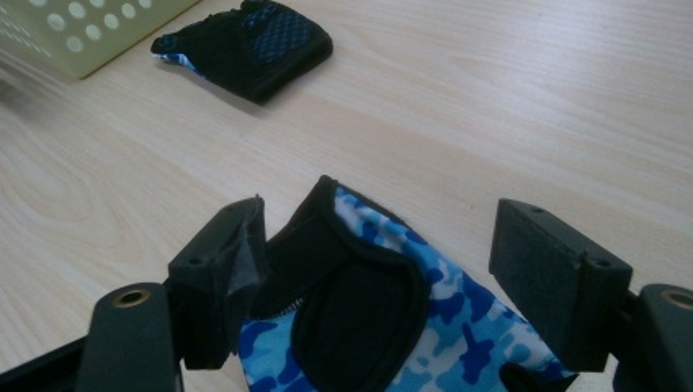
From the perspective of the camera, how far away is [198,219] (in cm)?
17.1

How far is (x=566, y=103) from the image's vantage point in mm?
181

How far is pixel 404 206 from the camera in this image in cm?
16.0

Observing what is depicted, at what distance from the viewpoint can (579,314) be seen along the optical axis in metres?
0.068

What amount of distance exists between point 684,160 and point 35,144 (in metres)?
0.349

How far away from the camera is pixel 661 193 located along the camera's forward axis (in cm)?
14.6

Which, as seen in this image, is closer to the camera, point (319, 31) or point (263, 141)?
point (263, 141)

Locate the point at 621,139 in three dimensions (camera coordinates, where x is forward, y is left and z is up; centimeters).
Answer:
(16.4, -12.8, 2.6)

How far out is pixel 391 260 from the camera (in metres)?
0.135

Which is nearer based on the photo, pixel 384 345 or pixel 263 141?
pixel 384 345

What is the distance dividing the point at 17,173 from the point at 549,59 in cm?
31.7

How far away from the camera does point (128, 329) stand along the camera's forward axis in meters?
0.055

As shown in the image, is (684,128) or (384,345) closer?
(384,345)

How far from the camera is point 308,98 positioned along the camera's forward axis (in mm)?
210

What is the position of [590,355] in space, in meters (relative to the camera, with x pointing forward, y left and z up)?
(0.070, -0.049, -0.032)

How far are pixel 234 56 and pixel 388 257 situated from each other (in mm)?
167
